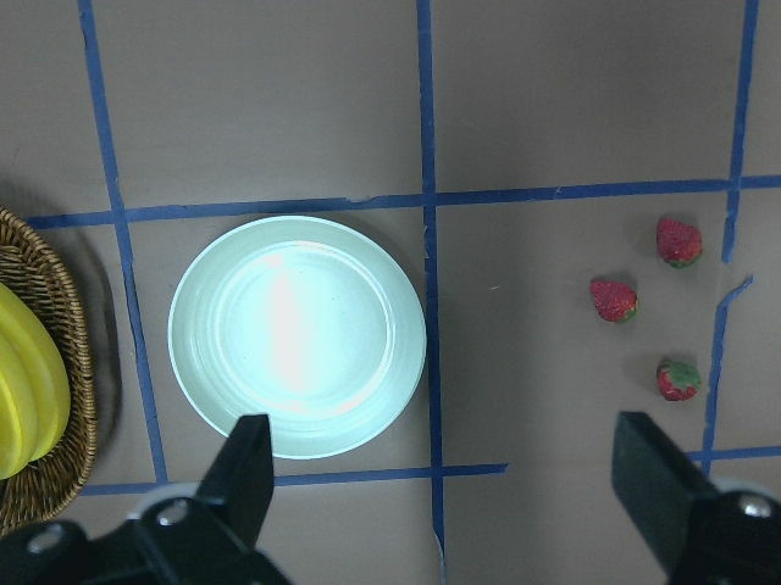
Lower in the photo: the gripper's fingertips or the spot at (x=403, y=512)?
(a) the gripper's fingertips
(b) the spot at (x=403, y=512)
(b) the spot at (x=403, y=512)
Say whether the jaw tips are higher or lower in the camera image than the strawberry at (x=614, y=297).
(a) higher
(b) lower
(b) lower
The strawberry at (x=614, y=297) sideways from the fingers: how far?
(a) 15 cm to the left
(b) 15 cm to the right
(b) 15 cm to the right
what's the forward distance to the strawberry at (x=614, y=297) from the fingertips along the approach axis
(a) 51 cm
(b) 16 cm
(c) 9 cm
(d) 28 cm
(d) 28 cm
